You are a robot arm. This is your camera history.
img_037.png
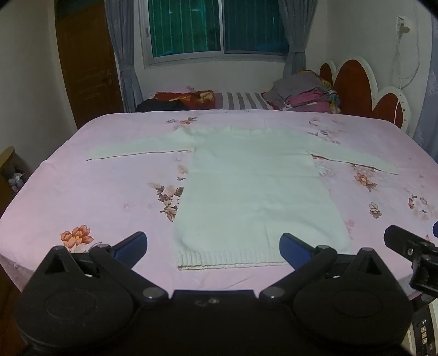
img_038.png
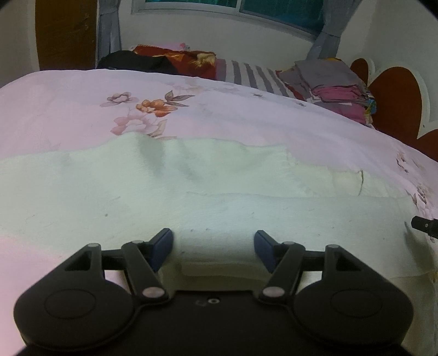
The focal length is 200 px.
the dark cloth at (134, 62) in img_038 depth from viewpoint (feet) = 2.6
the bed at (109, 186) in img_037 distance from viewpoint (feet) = 1.6
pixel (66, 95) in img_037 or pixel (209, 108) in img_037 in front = pixel (209, 108) in img_037
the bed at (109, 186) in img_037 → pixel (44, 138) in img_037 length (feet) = 7.6
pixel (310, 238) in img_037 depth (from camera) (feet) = 1.2
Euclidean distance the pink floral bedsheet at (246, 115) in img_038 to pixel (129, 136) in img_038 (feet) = 0.6
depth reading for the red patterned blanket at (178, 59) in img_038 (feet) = 3.3
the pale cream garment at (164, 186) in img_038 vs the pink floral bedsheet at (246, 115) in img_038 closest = pale cream garment
